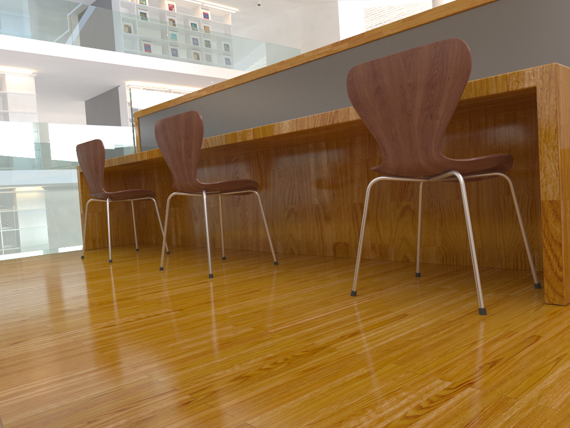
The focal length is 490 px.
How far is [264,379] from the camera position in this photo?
0.88 metres

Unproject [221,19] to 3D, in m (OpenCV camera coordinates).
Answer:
(-1.62, -4.92, 12.53)

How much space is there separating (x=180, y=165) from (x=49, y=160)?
5.69ft

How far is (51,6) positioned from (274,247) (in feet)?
24.5

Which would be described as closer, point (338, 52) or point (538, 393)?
point (538, 393)

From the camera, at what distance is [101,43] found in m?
8.65

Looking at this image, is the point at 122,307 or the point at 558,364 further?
the point at 122,307

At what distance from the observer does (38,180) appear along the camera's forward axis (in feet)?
11.0

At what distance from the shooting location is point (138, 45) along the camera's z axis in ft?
29.9

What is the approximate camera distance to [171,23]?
9.60 metres

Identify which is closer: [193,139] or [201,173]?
[193,139]

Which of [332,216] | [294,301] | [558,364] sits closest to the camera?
[558,364]

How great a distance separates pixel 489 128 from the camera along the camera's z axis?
180 cm

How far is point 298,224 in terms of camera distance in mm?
2566

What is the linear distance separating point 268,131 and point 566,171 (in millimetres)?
1111

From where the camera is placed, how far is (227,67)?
10.5m

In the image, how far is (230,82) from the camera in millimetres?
2956

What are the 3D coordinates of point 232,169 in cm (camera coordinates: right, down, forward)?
(-31, -27, 294)

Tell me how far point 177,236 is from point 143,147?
32.7 inches

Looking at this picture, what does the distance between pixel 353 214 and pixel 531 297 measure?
3.40 feet

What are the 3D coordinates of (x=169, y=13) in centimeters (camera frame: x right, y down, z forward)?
(-254, -441, 1085)

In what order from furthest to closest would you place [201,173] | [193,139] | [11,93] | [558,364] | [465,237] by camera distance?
1. [11,93]
2. [201,173]
3. [193,139]
4. [465,237]
5. [558,364]

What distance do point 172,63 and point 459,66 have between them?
902 cm
